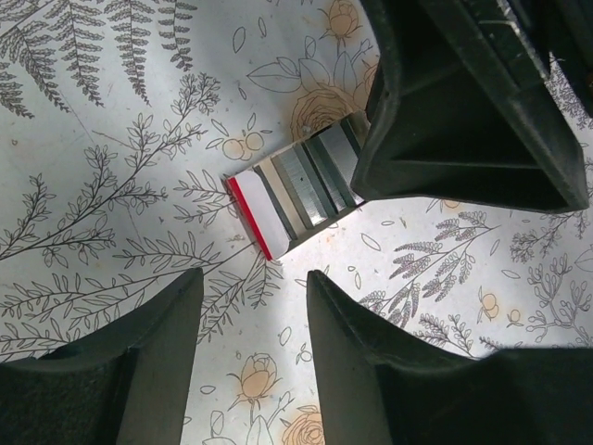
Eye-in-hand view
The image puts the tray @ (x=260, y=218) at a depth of 16 cm.
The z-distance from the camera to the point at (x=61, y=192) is 14 cm.
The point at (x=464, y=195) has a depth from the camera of 14 cm.
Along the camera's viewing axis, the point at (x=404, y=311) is 20 cm out.
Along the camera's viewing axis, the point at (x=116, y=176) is 15 cm out.
